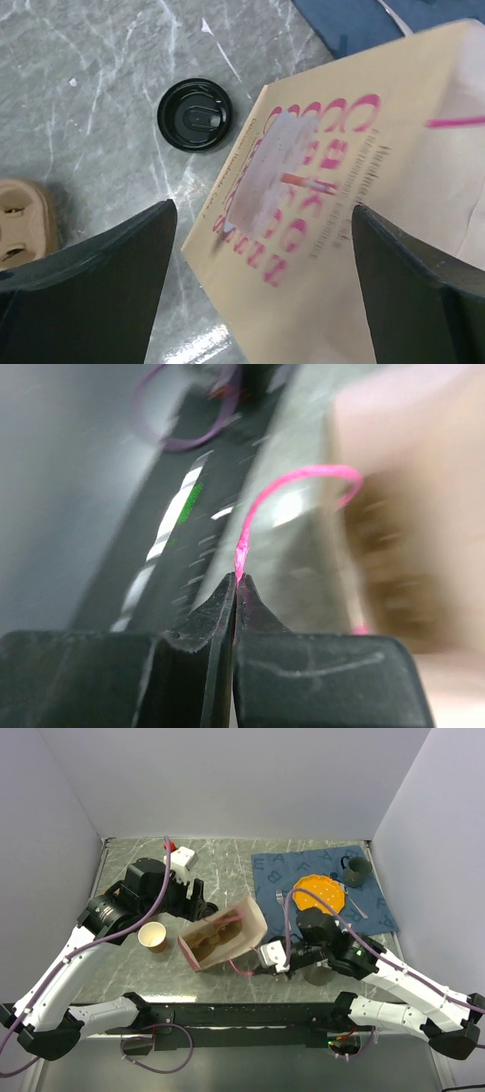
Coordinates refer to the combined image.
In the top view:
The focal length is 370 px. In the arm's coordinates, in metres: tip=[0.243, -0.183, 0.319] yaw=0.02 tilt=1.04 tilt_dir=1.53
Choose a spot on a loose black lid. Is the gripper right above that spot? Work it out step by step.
Loose black lid: pixel (194, 113)
Where the gripper would land: (248, 220)
Offset right in the picture ≈ -0.067 m
Offset up in the picture ≈ 0.128 m
Picture right, in the arm's axes = (cos(yaw), sin(yaw)) = (cos(0.02), sin(0.02)) = (1.000, 0.020)
Picture up, in the arm's axes = (-sin(yaw), cos(yaw)) = (-0.020, 1.000)
Move = offset right × picture right + offset up × picture up = -0.067 × (1.000, 0.020) + 0.128 × (-0.020, 1.000) = (-0.070, 0.127) m
New position = tip + move = (0.243, -0.183) + (-0.070, 0.127) = (0.173, -0.056) m
Length of the move = √((-0.070)² + 0.127²) = 0.145 m
Lined up (within 0.02 m)? 0.145 ≥ 0.02, so no
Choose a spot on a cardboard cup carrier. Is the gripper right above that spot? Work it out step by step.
Cardboard cup carrier: pixel (3, 232)
Where the gripper would land: (248, 220)
Offset right in the picture ≈ -0.270 m
Offset up in the picture ≈ -0.017 m
Picture right, in the arm's axes = (cos(yaw), sin(yaw)) = (cos(0.02), sin(0.02)) = (1.000, 0.020)
Picture up, in the arm's axes = (-sin(yaw), cos(yaw)) = (-0.020, 1.000)
Move = offset right × picture right + offset up × picture up = -0.270 × (1.000, 0.020) + (-0.017) × (-0.020, 1.000) = (-0.270, -0.022) m
New position = tip + move = (0.243, -0.183) + (-0.270, -0.022) = (-0.027, -0.205) m
Length of the move = √((-0.270)² + (-0.022)²) = 0.271 m
Lined up (within 0.02 m)? 0.271 ≥ 0.02, so no
